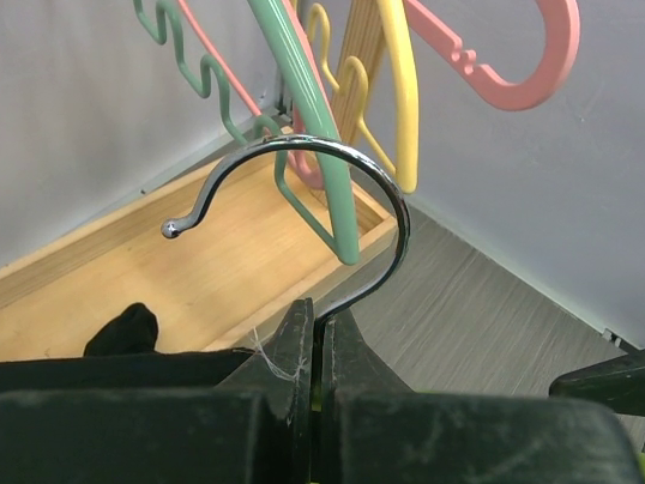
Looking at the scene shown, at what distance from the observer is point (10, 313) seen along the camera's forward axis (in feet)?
1.76

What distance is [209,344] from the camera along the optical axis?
54.7 cm

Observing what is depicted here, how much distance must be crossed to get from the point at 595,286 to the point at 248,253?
0.50 m

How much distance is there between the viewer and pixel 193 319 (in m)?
0.56

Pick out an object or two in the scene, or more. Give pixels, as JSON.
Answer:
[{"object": "rack hangers", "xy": [281, 53]}]

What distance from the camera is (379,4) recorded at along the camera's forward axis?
0.674 feet

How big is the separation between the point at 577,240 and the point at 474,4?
0.34 m

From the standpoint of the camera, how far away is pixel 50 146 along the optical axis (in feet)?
1.78

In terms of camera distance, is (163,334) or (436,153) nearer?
(163,334)

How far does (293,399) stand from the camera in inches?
2.91

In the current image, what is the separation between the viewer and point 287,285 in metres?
0.61

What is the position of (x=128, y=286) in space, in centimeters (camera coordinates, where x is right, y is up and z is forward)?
(-23.9, -5.6, 57.6)

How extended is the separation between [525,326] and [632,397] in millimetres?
502

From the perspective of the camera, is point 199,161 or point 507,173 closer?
point 507,173

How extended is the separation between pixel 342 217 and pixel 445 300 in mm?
479

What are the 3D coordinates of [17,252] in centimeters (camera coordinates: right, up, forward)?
(-38.6, -1.3, 58.9)

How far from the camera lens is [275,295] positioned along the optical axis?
0.60 meters

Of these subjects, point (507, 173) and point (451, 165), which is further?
point (451, 165)
